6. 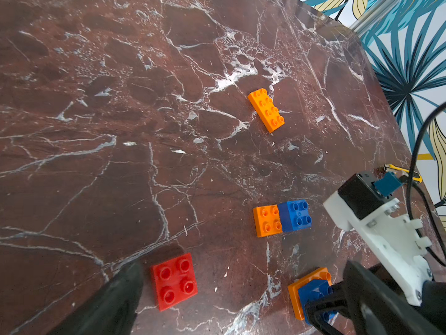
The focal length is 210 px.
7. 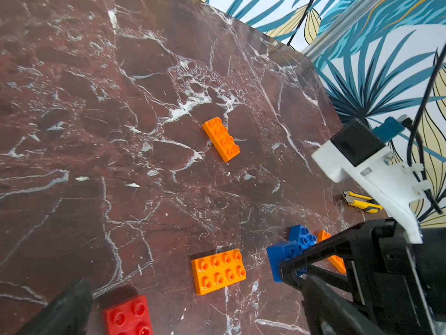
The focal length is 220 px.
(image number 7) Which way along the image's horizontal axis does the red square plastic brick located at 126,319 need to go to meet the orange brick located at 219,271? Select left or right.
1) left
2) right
2
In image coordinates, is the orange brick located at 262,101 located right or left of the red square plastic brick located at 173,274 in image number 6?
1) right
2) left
1
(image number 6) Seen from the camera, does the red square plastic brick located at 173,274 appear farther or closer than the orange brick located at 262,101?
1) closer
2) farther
1
